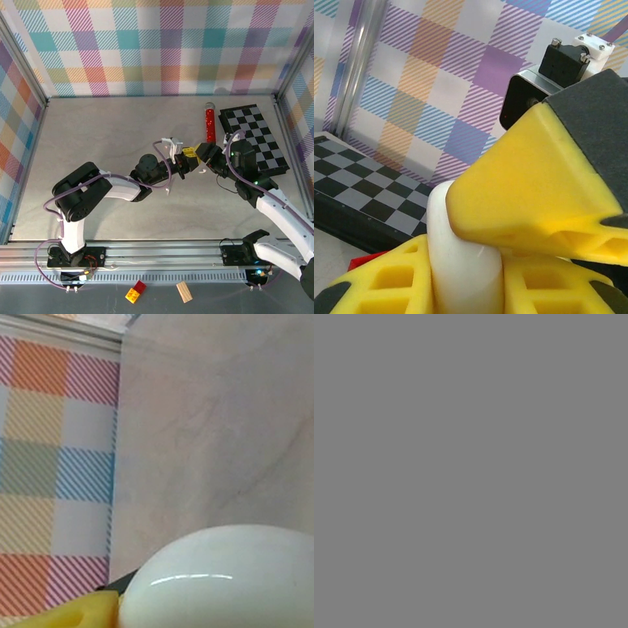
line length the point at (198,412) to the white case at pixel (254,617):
53 cm
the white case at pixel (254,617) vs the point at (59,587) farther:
the point at (59,587)
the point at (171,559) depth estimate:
8 cm
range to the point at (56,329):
90 cm
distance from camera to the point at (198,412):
59 cm
